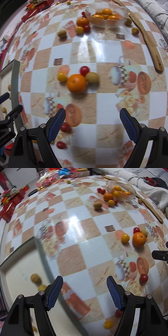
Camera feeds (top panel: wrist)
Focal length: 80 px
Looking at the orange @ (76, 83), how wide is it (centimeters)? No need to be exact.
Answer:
That'd be about 4 cm.
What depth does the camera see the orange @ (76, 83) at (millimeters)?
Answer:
Its depth is about 137 mm.
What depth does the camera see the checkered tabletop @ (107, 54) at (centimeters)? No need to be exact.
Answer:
About 17 cm from the camera.
